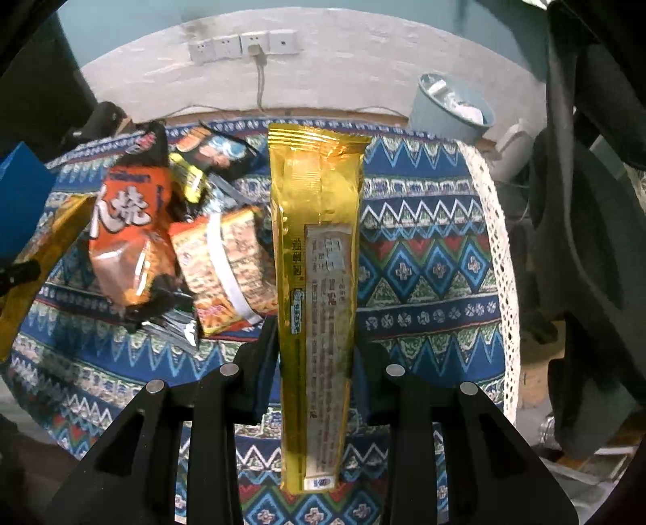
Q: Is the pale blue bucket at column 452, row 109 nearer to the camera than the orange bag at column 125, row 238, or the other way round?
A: the orange bag
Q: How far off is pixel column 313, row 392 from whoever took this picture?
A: 3.8 inches
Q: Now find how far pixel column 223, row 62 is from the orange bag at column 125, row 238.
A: 29.6 inches
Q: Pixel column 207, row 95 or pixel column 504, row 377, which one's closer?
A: pixel column 504, row 377
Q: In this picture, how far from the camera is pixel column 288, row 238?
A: 3.7 inches
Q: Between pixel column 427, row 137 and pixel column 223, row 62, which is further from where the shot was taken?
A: pixel column 223, row 62
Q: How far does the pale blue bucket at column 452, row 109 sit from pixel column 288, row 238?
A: 25.3 inches
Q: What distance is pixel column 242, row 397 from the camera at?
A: 2.7 inches
